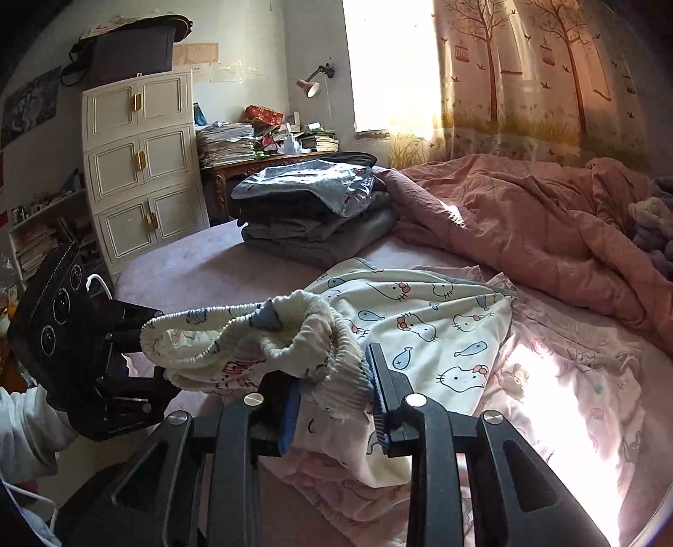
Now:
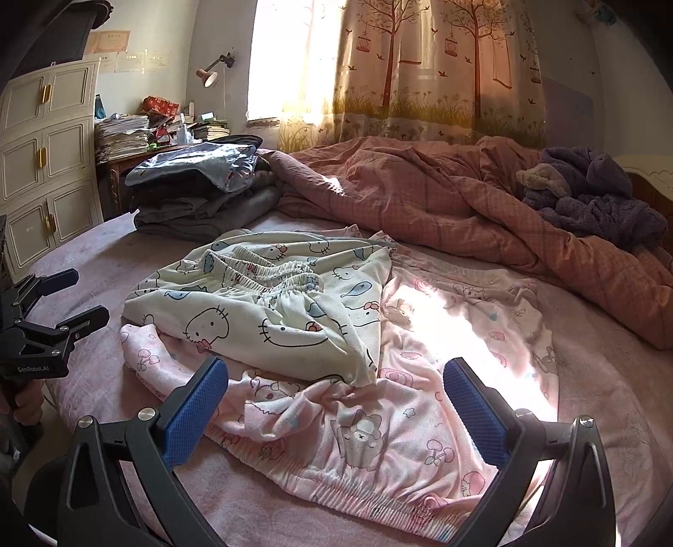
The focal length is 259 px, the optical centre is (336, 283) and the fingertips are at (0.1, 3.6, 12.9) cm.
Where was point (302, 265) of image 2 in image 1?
[424, 310]
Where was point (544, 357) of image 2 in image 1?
[631, 444]
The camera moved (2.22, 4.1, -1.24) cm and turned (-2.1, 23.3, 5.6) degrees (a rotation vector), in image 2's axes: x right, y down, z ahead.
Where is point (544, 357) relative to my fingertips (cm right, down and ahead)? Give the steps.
Match in image 1: (631, 444)
Lens distortion: too large to triangulate
Depth: about 18.2 cm
Right of the camera: about 20.2 cm
Down from the camera: about 7.2 cm
Offset = (right, down, depth) - fingertips = (20.2, 7.2, 18.2) - (0.1, 3.6, 12.9) = (20.1, 3.6, 5.3) cm
Would the fingertips close on that exact spot? no
